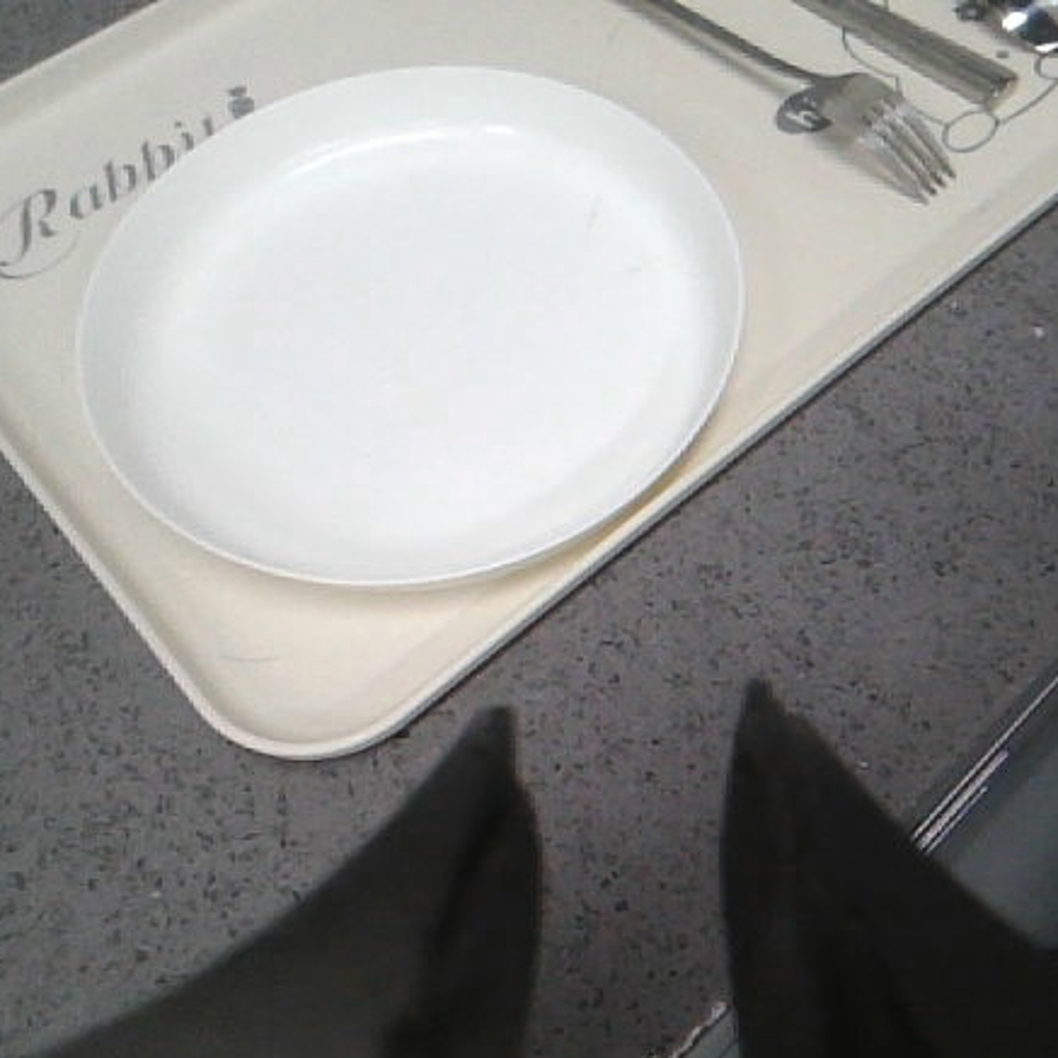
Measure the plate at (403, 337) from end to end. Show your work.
Physical size ≈ 18.3 cm
Edges: (81, 326), (739, 326)
Size in pixels = 739 - 81 = 658 px
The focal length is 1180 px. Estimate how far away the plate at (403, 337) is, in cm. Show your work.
Distance from the camera = focal length * physical size / size in pixels = 1180 * 18.3 / 658 = 32.8 cm
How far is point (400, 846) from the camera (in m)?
0.092
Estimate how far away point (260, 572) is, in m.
0.311
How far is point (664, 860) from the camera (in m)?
0.273
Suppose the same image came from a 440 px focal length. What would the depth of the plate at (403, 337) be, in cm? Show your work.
Distance from the camera = focal length * physical size / size in pixels = 440 * 18.3 / 658 = 12.2 cm
